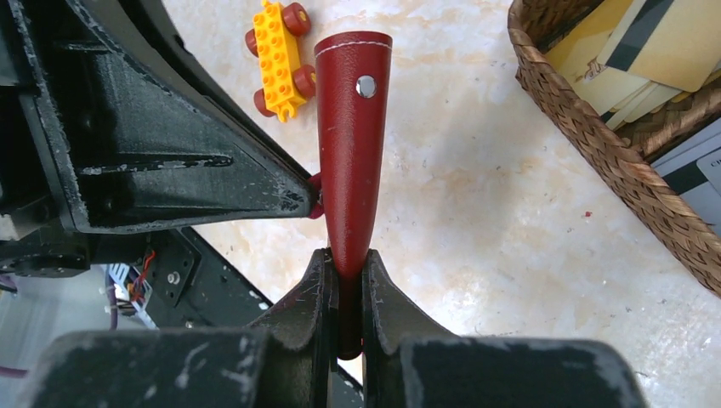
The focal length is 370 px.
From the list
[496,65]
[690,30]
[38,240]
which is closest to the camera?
[690,30]

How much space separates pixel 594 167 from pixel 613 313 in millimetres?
88

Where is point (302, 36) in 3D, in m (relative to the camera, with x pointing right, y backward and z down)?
(-0.056, -0.350, -0.163)

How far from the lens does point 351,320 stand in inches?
4.60

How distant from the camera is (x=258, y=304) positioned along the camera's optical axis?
35.0 cm

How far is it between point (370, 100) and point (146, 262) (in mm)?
396

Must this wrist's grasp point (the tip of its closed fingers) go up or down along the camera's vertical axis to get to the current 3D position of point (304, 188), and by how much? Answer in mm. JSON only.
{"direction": "up", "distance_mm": 28}

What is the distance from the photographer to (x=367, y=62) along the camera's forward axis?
10.7 cm

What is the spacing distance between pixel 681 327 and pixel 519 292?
8.4 cm

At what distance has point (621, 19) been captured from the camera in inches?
8.52

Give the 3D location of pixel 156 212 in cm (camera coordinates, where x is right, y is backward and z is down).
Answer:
(-7.7, -13.7, 0.2)

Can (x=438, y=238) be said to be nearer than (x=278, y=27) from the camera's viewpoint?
Yes

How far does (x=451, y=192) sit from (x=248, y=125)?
17.1cm

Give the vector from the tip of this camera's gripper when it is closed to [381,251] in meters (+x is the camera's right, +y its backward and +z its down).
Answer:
(0.020, -0.145, 0.015)

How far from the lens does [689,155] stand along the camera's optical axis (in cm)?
19.8

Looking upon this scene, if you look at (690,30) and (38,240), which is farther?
(38,240)

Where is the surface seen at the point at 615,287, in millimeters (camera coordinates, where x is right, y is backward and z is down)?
(153, -217, 49)

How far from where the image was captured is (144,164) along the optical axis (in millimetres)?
127

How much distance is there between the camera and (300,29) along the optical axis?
0.337 meters

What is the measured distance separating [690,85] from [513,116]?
0.303 feet

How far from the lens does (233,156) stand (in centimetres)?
13.5

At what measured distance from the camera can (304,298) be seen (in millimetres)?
93

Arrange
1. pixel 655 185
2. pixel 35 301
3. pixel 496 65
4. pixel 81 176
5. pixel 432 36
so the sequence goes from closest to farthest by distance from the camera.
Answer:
1. pixel 81 176
2. pixel 655 185
3. pixel 496 65
4. pixel 432 36
5. pixel 35 301

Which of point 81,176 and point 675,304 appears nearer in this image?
point 81,176

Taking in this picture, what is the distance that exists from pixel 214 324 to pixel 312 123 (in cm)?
22.4

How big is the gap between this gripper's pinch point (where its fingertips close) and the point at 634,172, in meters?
0.126

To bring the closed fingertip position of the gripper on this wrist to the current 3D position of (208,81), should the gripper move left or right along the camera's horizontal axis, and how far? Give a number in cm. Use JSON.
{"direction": "left", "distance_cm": 5.1}
